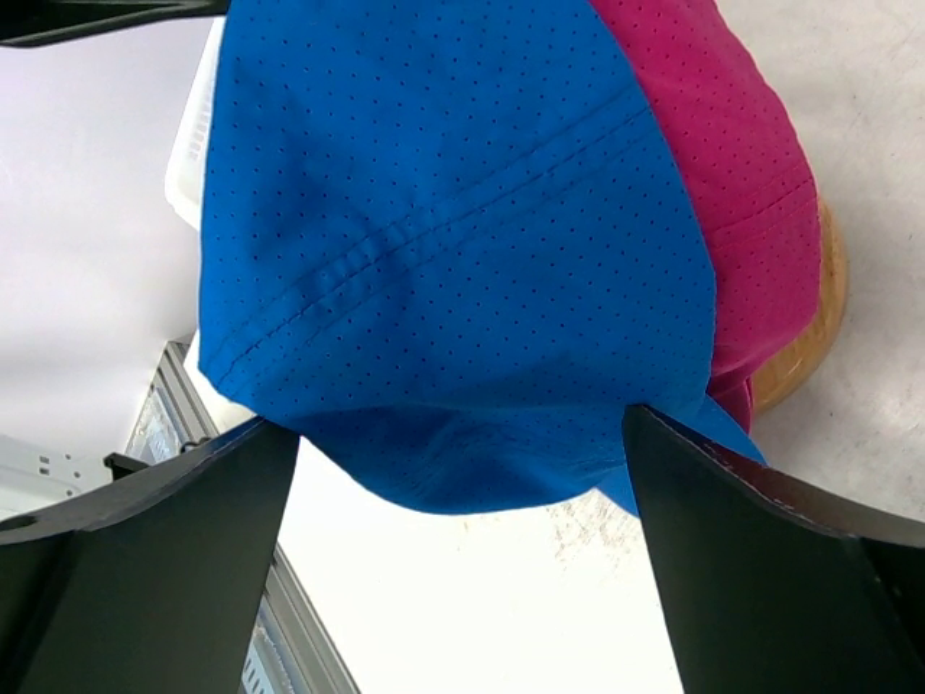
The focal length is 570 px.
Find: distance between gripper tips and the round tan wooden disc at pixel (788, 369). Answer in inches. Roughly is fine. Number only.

7

